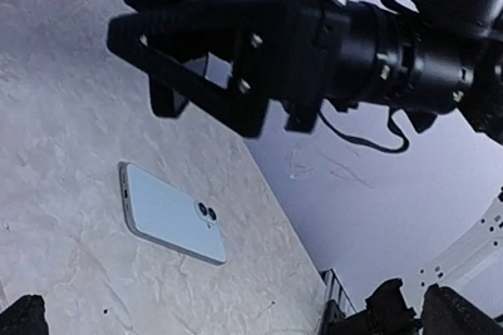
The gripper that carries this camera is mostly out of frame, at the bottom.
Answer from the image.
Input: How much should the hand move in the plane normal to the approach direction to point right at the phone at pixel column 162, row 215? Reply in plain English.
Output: The alignment correction needed for the phone at pixel column 162, row 215 in the gripper frame is 6.1 centimeters to the left and 17.6 centimeters down.
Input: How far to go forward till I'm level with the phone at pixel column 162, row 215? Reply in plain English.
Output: Along the gripper's pointing direction, the phone at pixel column 162, row 215 lies ahead of the fingertips by 24.3 centimeters.
